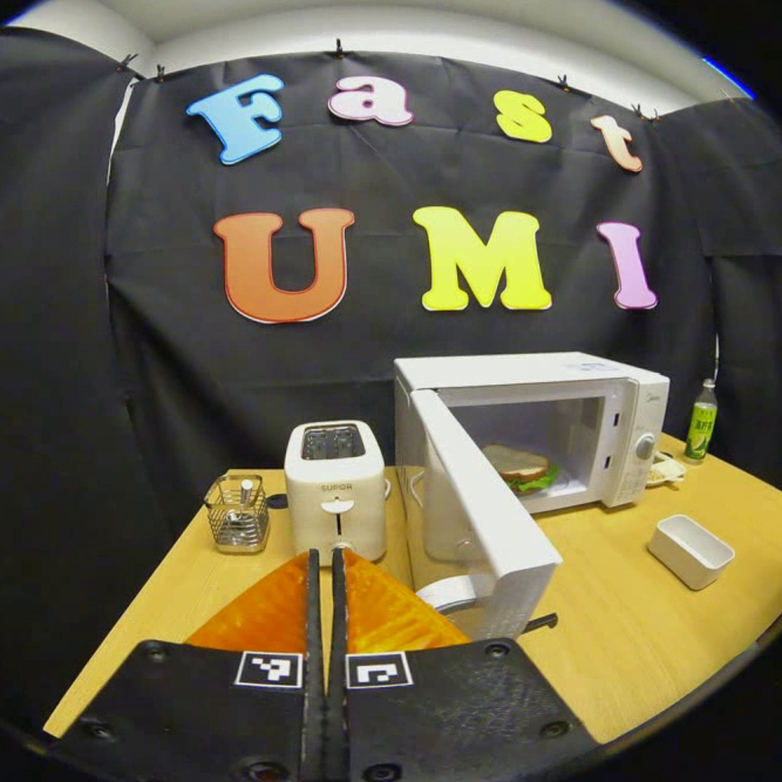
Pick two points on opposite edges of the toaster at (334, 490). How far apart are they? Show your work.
Physical span ≈ 11.7 cm
Edges: (287, 490), (388, 490)
Span in the image = 388 - 287 = 101 px
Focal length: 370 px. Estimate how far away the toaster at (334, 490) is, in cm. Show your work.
Depth = focal length * physical span / span in the image = 370 * 11.7 / 101 = 42.9 cm
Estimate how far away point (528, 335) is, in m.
0.835
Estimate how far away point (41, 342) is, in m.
0.549
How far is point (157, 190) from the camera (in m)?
0.689
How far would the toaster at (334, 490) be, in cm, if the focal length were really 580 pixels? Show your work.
Depth = focal length * physical span / span in the image = 580 * 11.7 / 101 = 67.2 cm
